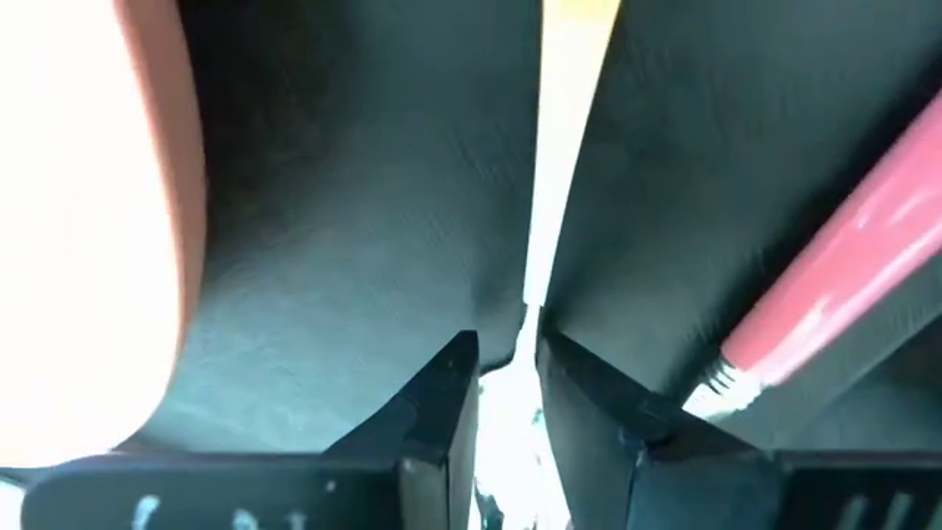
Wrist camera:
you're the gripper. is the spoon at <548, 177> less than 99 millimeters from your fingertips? yes
